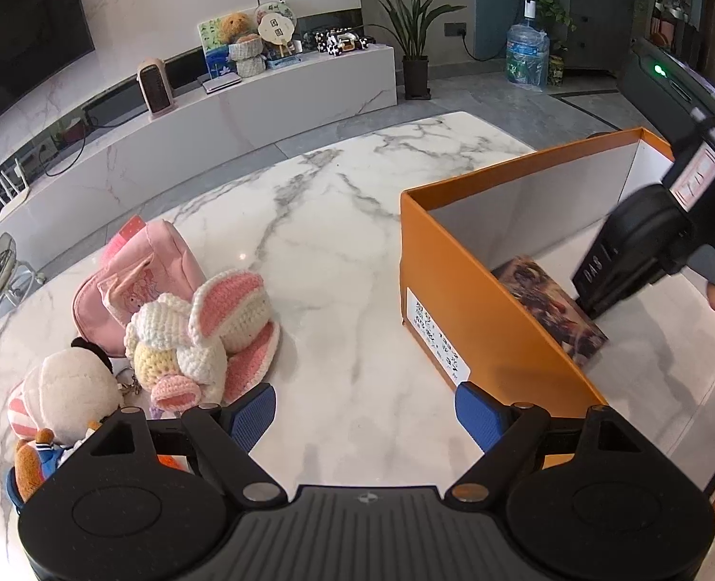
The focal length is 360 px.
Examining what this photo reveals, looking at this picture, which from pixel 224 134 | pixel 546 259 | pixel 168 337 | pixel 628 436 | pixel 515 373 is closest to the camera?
pixel 628 436

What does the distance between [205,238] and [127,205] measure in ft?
3.918

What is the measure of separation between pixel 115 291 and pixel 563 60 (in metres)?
2.596

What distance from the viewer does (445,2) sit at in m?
1.479

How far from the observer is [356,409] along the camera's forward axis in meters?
0.227

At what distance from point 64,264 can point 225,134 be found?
0.864 meters

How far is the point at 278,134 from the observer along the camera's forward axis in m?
1.381

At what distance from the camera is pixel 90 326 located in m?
0.235

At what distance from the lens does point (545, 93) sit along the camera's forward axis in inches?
65.72

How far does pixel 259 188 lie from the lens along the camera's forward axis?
0.416 m

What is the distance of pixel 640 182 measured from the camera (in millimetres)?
267

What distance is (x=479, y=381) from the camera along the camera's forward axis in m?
0.177

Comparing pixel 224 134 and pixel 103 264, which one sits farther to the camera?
pixel 224 134

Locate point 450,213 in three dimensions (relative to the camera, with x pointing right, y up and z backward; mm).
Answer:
(53, 45, -198)

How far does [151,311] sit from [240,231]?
0.188 meters

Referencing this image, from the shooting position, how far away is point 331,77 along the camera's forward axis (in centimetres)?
130.4

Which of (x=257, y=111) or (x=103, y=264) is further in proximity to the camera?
(x=257, y=111)

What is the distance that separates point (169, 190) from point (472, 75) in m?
1.861

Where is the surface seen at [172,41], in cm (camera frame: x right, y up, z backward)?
(-78.3, 105.1, -107.1)

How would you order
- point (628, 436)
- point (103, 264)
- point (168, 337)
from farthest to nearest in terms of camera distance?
point (103, 264) → point (168, 337) → point (628, 436)

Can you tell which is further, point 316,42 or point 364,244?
point 316,42

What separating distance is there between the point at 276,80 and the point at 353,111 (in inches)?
15.75

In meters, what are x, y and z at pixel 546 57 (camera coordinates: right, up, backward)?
(1.107, 1.405, -1.561)
